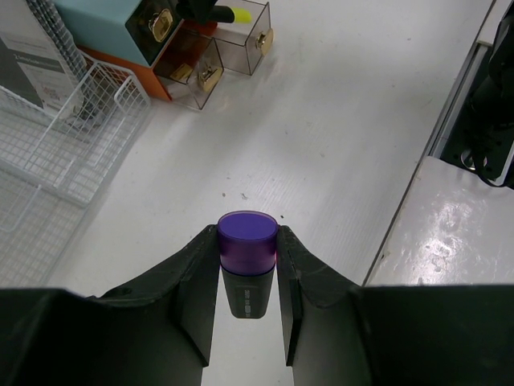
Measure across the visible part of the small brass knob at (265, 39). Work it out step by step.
Actual size ≈ 3.3 cm
Endpoints: (260, 50), (271, 28)
Size in pixels = √((271 − 260)² + (50 − 28)²) = 25 px
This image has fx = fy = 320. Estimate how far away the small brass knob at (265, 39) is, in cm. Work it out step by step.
Depth = focal length × actual size ÷ size in pixels = 320 × 3.3 ÷ 25 = 42.2 cm
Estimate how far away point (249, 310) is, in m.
0.16
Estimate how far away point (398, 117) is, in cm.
43.4
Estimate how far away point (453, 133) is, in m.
0.42
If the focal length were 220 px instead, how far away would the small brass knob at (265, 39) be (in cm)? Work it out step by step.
Depth = focal length × actual size ÷ size in pixels = 220 × 3.3 ÷ 25 = 29.0 cm
